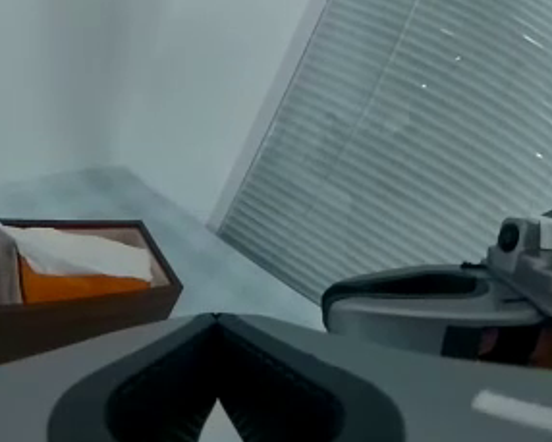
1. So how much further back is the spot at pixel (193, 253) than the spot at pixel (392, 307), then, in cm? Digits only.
40
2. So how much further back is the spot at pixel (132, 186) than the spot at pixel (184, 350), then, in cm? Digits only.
53
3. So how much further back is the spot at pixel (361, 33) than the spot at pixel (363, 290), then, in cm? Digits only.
34
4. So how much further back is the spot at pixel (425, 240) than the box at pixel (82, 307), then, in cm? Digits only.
33
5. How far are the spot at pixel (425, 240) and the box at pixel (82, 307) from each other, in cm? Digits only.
58
